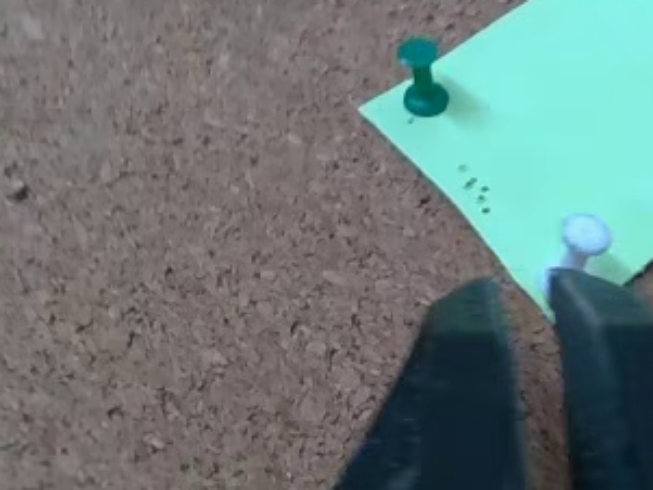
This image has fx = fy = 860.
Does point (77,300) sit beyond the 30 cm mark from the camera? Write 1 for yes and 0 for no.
0

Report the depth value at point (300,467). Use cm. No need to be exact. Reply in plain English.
In this image, the depth of point (300,467) is roughly 12 cm.

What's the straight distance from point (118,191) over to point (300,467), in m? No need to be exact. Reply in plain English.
The distance separating point (118,191) and point (300,467) is roughly 0.06 m.

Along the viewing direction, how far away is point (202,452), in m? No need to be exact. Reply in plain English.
Along the camera's viewing axis, point (202,452) is 0.12 m out.

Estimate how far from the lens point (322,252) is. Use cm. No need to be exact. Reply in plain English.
Looking through the camera, point (322,252) is about 13 cm away.

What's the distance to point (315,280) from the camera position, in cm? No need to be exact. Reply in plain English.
Point (315,280) appears at a camera distance of 13 cm.

